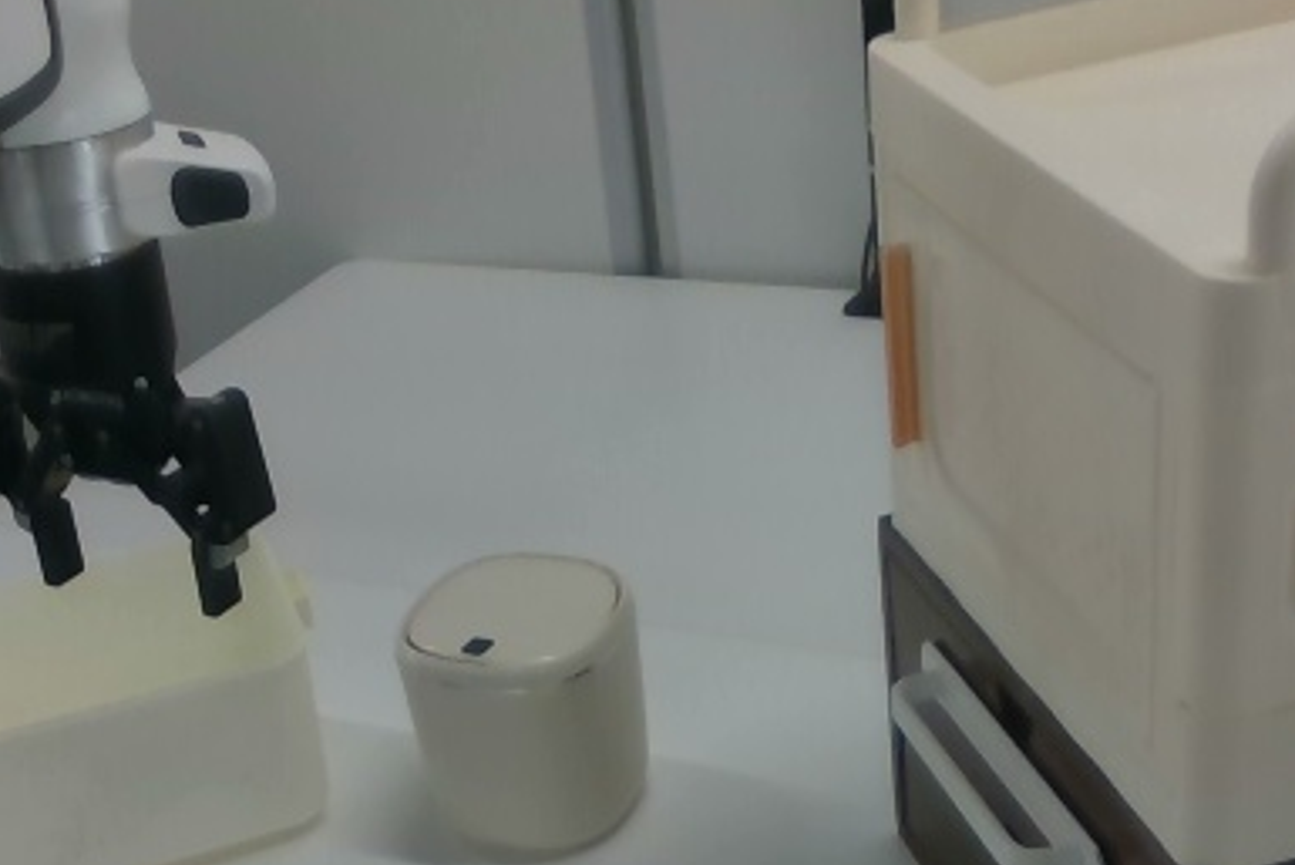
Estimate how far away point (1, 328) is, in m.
0.858
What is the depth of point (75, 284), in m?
0.836
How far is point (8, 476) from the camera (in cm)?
94.3
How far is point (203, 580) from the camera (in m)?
0.908
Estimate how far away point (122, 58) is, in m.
0.819
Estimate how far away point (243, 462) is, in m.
0.880
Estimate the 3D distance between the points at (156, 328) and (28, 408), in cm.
8.1
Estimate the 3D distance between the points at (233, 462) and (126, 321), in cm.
7.3
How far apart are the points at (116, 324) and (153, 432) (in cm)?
5.1
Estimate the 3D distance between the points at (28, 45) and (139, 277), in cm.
12.1
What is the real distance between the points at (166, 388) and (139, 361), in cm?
2.0
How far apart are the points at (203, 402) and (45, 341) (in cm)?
6.8
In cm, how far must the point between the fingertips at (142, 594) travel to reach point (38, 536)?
5.4
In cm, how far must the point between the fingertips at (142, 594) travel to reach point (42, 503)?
6.2
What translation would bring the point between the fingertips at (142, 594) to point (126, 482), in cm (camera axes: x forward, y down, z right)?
-4.5, -4.6, 0.2
